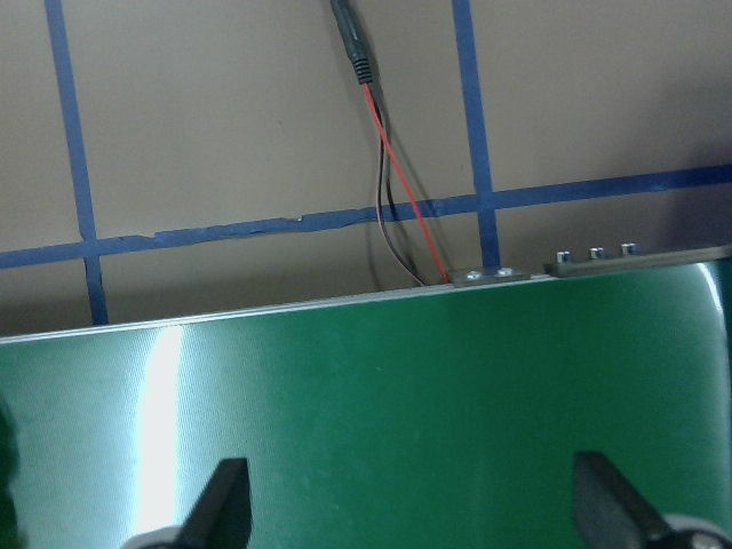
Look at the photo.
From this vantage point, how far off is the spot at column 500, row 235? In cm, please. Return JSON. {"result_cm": 30.4}
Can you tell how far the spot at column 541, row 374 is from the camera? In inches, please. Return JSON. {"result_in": 9.4}
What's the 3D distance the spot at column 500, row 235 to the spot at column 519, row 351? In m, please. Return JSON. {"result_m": 0.086}
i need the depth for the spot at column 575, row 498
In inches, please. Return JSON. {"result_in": 5.7}
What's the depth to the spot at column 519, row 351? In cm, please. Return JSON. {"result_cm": 24.0}
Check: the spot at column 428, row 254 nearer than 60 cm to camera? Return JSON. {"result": true}
